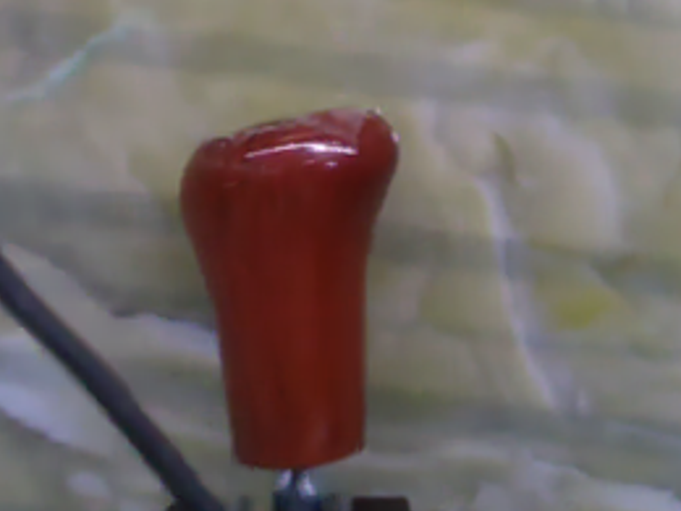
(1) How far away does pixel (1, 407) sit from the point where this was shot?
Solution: Maybe 29.2 centimetres.
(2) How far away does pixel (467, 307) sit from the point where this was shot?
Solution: Maybe 29.1 centimetres.
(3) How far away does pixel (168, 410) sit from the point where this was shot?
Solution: Maybe 29.3 centimetres.
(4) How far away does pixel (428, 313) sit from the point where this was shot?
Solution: Maybe 29.1 centimetres.
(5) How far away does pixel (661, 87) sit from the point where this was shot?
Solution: Maybe 28.0 centimetres.
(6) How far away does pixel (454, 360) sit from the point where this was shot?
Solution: Maybe 29.4 centimetres.
